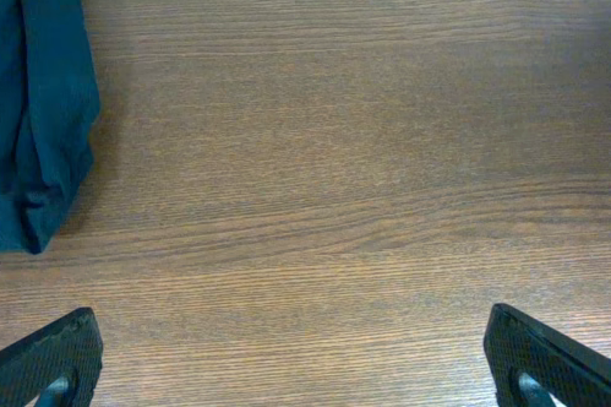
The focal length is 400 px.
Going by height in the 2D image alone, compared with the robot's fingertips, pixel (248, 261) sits higher.
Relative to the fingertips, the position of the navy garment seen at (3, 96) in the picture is higher.
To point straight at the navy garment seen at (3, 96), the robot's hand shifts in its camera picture up.
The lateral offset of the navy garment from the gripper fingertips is 7.8 inches left.
